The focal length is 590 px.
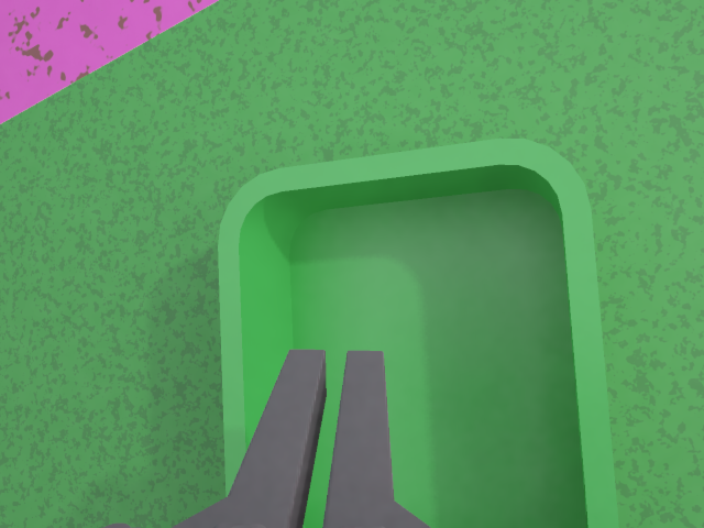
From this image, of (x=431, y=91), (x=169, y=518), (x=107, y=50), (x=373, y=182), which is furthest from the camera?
(x=107, y=50)

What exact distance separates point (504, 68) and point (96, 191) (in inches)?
6.37

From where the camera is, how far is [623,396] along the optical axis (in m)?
0.169

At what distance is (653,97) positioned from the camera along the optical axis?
0.172 meters

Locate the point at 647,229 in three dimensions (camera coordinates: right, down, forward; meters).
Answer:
(0.088, -0.010, 0.170)

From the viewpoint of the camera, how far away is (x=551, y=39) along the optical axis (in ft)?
0.601

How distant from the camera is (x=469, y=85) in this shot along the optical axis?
0.191 metres

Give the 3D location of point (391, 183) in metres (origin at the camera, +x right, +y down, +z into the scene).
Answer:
(0.011, -0.023, 0.166)

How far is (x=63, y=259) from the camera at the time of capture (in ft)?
0.796

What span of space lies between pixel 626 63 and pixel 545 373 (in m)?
0.097

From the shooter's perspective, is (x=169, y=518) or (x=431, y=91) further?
(x=169, y=518)

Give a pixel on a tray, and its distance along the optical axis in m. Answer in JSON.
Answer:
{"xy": [441, 321], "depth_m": 0.186}

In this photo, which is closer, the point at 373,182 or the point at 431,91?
the point at 373,182

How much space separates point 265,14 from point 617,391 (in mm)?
176

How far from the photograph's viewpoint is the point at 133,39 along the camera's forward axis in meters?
0.239

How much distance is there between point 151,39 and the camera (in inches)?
9.27

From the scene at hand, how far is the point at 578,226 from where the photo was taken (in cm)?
14.2

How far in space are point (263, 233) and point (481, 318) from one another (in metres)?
0.073
